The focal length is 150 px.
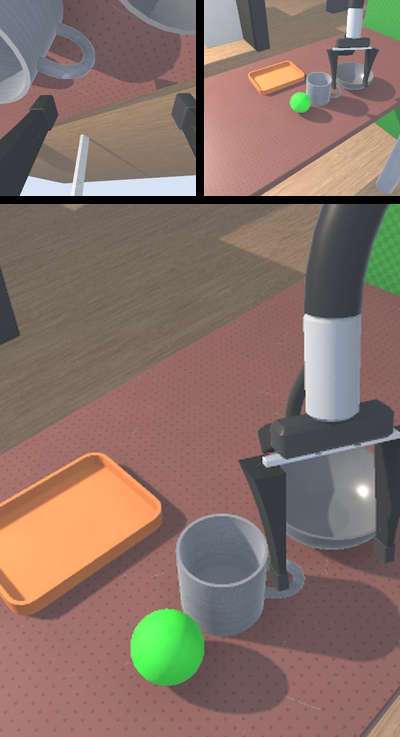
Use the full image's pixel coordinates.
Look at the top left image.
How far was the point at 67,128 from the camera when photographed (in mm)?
1799

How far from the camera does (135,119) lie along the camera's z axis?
1.50 meters

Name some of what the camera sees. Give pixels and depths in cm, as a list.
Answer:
- mug (27, 43): 8.2 cm

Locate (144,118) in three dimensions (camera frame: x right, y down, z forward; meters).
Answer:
(0.487, 0.216, 1.479)

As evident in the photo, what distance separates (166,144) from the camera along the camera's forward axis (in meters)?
1.98

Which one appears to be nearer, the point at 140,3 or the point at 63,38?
the point at 140,3

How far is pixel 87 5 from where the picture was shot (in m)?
0.13

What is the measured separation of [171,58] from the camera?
0.546 feet

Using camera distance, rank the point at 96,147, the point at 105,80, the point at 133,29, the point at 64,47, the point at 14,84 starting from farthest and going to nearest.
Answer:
the point at 96,147 → the point at 105,80 → the point at 64,47 → the point at 133,29 → the point at 14,84

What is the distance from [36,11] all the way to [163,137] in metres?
2.00

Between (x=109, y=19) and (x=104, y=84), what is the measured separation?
0.09 metres

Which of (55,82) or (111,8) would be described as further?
(55,82)

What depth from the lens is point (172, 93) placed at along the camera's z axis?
3.724ft

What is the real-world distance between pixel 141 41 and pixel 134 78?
0.06 m

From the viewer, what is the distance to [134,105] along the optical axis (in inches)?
51.33

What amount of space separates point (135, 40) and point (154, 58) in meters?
0.04

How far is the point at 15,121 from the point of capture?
327 millimetres

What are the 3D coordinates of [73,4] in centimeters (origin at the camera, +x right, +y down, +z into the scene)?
(-2.2, -8.4, 13.3)
